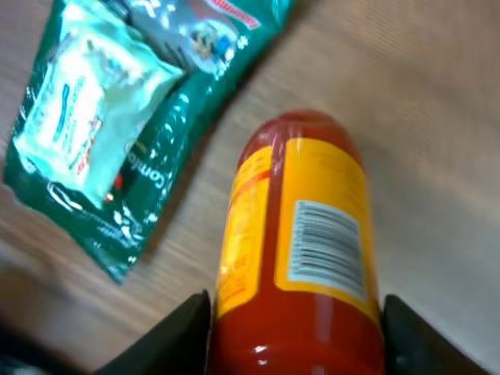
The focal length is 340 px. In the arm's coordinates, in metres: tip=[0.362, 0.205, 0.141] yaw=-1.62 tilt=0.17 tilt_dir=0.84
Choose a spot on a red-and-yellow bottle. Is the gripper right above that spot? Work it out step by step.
Red-and-yellow bottle: at (299, 240)
Spot straight below the gripper: (325, 167)
Offset right in the picture ≈ 0.001 m
Offset up in the picture ≈ 0.023 m (measured parallel to the ground, though from here the point appears below the landing spot)
Picture right, in the arm's axes = (cos(yaw), sin(yaw)) = (cos(-1.62), sin(-1.62)) = (-0.049, -0.999)
Picture up, in the arm's axes = (-sin(yaw), cos(yaw)) = (0.999, -0.049)
Move = offset right * picture right + offset up * picture up = 0.001 * (-0.049, -0.999) + 0.023 * (0.999, -0.049) = (0.023, -0.002) m
New position = tip + move = (0.362, 0.205) + (0.023, -0.002) = (0.385, 0.203) m
Length of the move = sqrt(0.023^2 + (-0.002)^2) = 0.023 m
Lined up (within 0.02 m)? 0.023 >= 0.02, so no
